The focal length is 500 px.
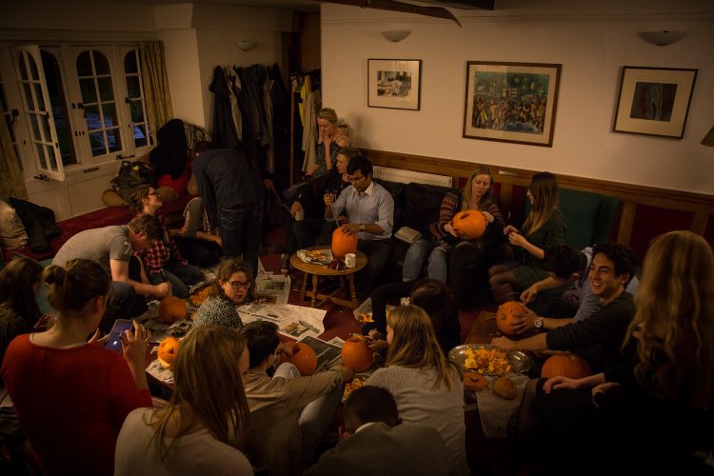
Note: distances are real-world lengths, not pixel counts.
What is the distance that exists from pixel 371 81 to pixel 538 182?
2637mm

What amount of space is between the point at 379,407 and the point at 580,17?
13.7ft

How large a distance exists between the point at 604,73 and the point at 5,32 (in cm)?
564

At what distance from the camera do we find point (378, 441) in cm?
171

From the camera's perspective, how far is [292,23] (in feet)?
22.9

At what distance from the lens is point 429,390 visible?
213 centimetres

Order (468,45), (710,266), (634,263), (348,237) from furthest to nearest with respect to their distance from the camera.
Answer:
(468,45) > (348,237) > (634,263) > (710,266)

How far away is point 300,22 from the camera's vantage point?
7066 millimetres

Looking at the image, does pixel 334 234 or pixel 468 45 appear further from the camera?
pixel 468 45

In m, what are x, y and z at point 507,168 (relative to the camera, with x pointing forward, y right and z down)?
(5.21, 1.56, -0.72)

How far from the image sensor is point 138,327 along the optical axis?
2430 mm

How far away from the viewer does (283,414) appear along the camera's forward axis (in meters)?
2.20

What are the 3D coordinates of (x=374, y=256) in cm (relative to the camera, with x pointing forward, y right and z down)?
(452, 16, 17)

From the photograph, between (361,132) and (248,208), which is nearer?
(248,208)

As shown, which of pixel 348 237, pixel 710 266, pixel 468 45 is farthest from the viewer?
pixel 468 45

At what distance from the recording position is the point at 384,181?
17.6 ft

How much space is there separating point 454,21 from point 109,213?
4228 mm

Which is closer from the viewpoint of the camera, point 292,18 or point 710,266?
point 710,266

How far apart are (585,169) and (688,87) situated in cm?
105

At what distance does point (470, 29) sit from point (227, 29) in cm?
309

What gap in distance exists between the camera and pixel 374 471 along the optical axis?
1633mm

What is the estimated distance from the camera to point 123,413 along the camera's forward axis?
2.07 meters

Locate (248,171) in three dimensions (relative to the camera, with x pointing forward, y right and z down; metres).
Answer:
(4.45, -0.95, -0.58)
